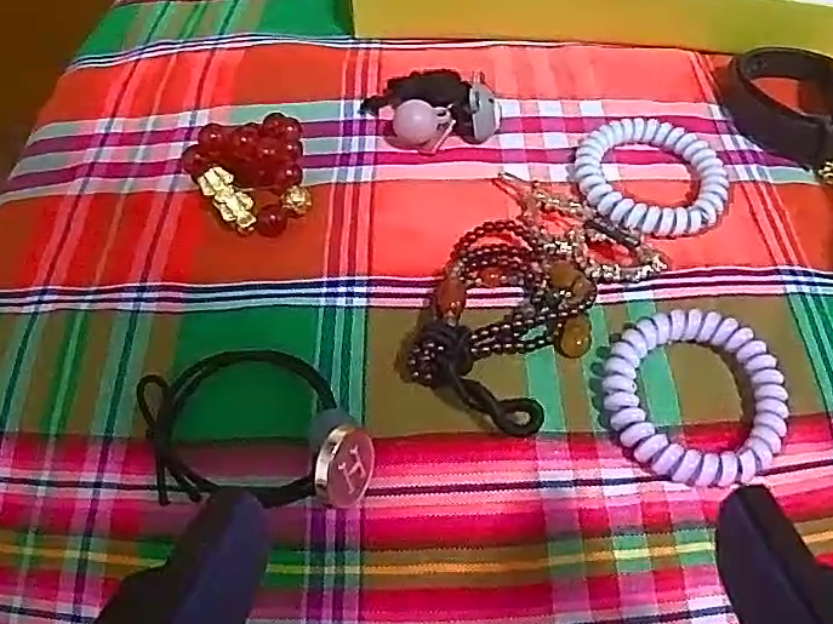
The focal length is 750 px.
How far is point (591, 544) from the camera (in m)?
0.171
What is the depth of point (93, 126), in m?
0.259
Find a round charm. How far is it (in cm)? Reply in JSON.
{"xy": [346, 458], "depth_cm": 17.3}
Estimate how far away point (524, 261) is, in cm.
22.2
